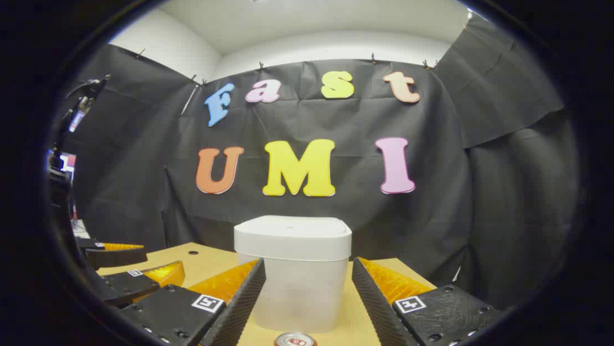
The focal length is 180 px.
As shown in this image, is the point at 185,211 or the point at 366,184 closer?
the point at 366,184

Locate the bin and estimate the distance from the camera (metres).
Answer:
(293, 272), 0.245 metres

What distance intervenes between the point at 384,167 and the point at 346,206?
279mm

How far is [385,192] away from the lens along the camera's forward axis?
0.758 meters

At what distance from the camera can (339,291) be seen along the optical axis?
24.6 centimetres

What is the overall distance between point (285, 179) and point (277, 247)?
0.636 metres

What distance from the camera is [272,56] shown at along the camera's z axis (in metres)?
1.330

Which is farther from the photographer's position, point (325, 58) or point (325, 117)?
point (325, 58)

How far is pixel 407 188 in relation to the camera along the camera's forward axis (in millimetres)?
730

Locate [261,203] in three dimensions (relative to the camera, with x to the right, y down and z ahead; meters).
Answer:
(-0.230, 0.172, 0.867)

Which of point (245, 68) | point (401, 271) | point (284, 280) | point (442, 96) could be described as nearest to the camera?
point (284, 280)

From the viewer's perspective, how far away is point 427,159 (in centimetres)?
74.6

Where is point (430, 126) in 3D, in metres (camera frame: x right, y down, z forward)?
(0.662, -0.298, 0.760)

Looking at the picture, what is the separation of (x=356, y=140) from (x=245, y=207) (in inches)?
26.93

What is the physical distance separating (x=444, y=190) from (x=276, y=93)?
1.139 metres

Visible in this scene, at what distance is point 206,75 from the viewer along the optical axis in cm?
132.7

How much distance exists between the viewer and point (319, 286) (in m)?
0.241

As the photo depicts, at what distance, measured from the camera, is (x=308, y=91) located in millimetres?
979
